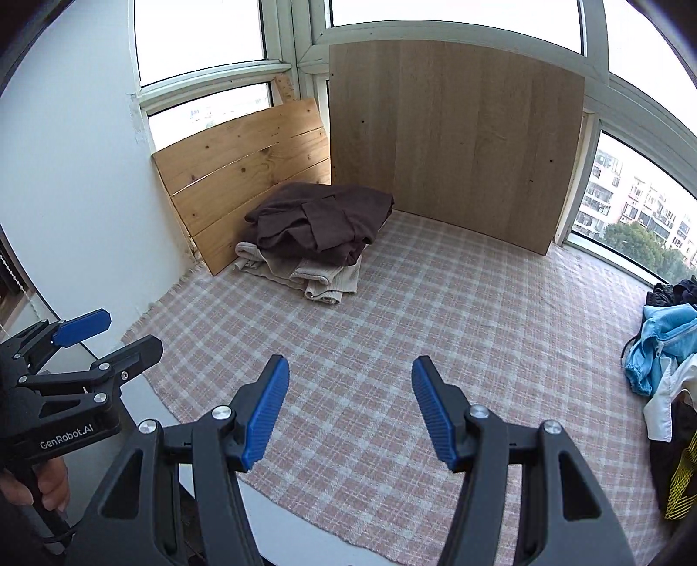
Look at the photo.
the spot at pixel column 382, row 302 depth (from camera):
16.1 inches
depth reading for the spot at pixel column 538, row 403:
10.4 inches
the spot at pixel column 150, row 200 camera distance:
14.7 inches
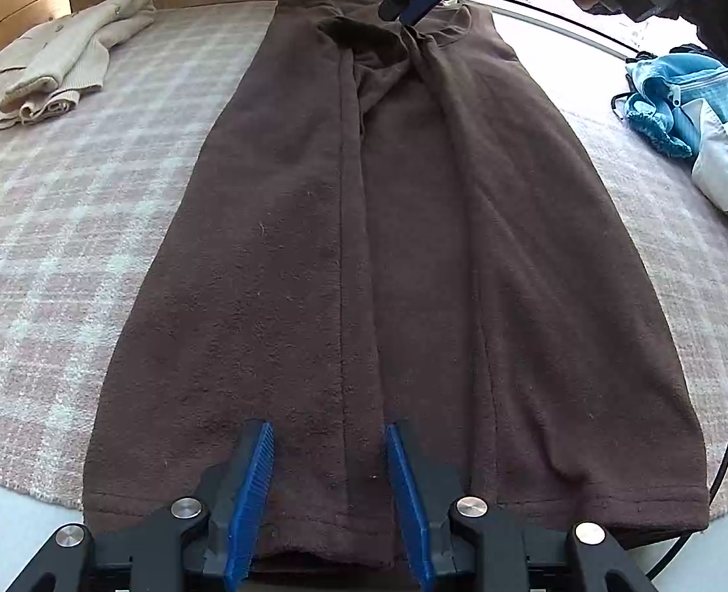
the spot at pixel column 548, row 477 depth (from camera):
4.5 inches
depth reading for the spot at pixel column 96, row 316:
5.7 inches
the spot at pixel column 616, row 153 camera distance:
10.8 inches
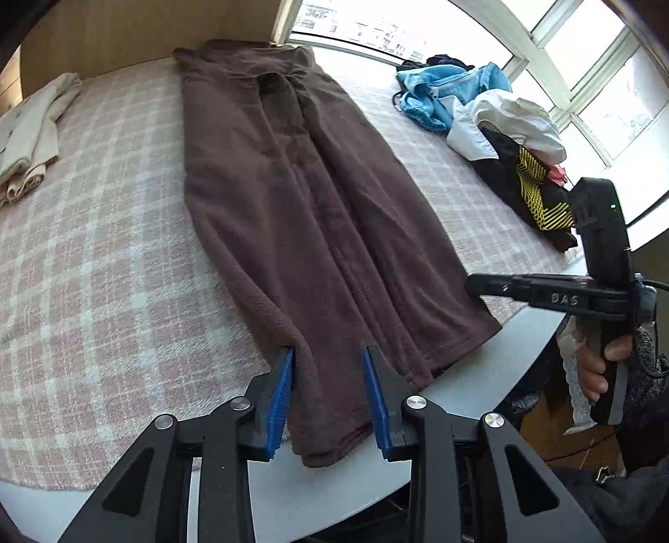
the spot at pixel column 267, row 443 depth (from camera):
2.4 inches
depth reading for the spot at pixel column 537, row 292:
6.4 inches
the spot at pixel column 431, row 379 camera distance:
6.2 inches
